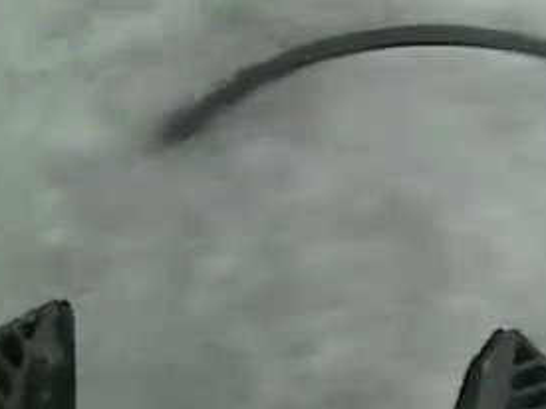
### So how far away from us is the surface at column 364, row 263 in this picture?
Approximately 15.5 centimetres.

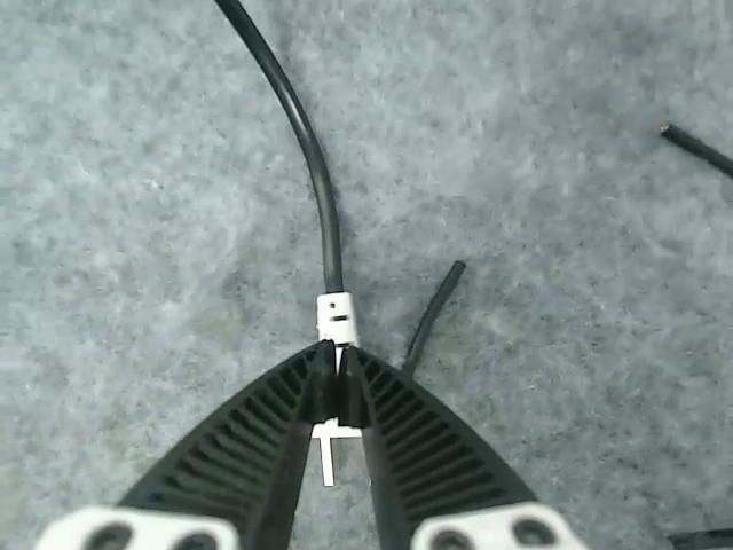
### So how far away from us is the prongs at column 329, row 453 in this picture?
Approximately 15.3 centimetres.

